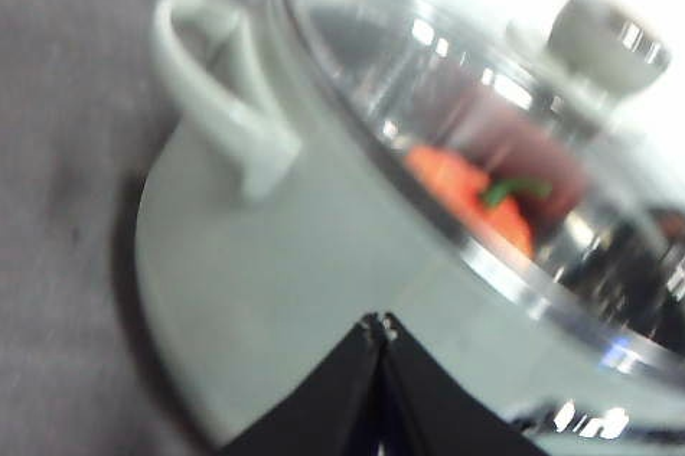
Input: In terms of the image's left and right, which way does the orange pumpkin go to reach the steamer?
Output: left
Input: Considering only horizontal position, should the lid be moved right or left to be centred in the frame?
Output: left
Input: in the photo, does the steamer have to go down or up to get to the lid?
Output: up
